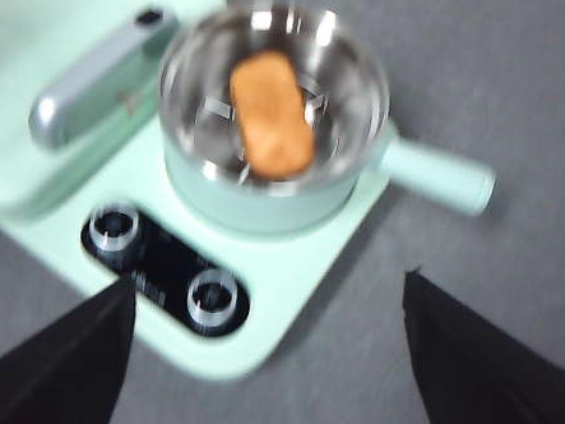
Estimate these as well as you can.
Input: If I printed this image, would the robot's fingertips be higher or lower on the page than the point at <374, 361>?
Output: higher
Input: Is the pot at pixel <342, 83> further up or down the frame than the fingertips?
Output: up
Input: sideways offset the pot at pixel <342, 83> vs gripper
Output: right: 0.053 m
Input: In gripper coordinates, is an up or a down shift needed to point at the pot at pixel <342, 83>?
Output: down
